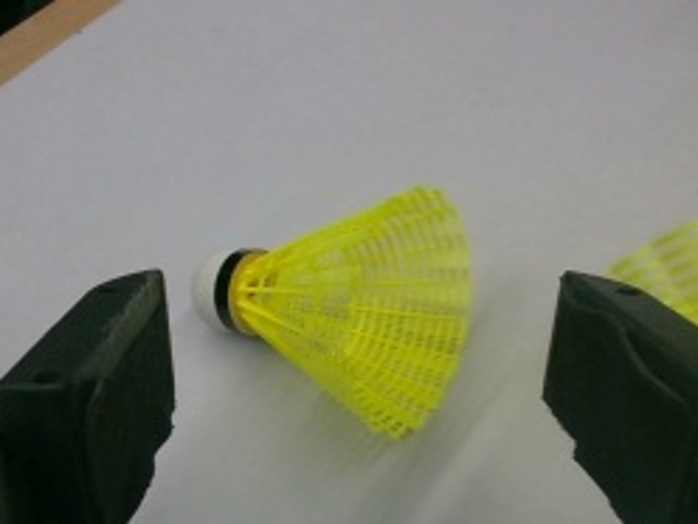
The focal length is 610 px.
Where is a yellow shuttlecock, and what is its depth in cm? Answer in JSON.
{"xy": [353, 297], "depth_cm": 17.0}
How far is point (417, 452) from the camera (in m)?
0.168
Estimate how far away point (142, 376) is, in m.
0.092
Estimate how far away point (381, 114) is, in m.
0.252
